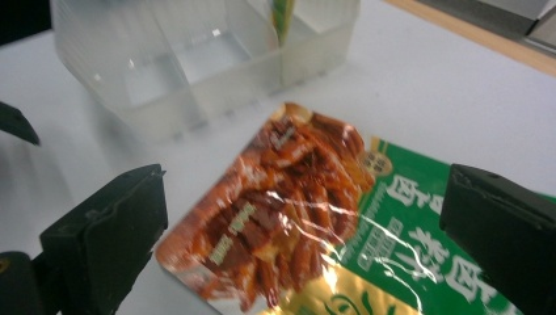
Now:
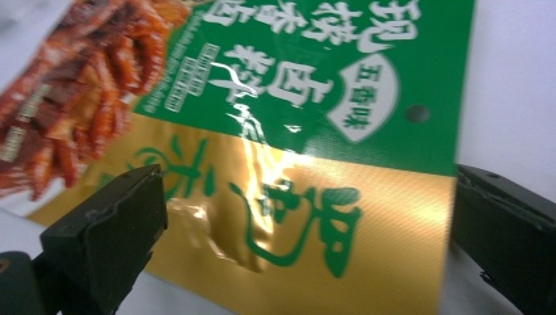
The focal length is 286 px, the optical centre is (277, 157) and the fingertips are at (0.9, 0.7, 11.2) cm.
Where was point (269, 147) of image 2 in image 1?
out of view
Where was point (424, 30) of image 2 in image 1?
out of view
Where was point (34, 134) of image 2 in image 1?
[242, 248]
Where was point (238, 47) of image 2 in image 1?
[418, 230]
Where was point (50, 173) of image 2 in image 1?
[254, 288]
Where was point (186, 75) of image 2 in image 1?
[376, 241]
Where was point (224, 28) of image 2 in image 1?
[405, 207]
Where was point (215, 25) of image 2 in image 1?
[397, 202]
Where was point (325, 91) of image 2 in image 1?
[491, 294]
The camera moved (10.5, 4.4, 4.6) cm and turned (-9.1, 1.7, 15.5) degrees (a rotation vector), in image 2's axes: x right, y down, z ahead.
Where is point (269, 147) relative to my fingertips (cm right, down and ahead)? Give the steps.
Match in image 1: out of view, so can't triangulate
Estimated depth ≈ 11.3 cm
Right of the camera = (x - centre x) · depth / focal length = (269 - 277) · 11.3 / 286 = -0.3 cm
Down from the camera = (y - centre y) · depth / focal length = (147 - 157) · 11.3 / 286 = -0.4 cm
From the fingertips = (right, down, depth) - fingertips = (-0.3, -0.4, 11.3) - (0.9, 0.7, 11.2) = (-1.2, -1.1, 0.1) cm
Between the fingers? yes
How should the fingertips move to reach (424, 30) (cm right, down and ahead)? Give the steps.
Match in image 1: out of view, so can't triangulate
Estimated depth ≈ 11.8 cm
Right of the camera = (x - centre x) · depth / focal length = (424 - 277) · 11.8 / 286 = 6.1 cm
Down from the camera = (y - centre y) · depth / focal length = (30 - 157) · 11.8 / 286 = -5.2 cm
From the fingertips = (right, down, depth) - fingertips = (6.1, -5.2, 11.8) - (0.9, 0.7, 11.2) = (5.2, -5.9, 0.6) cm
Between the fingers? no
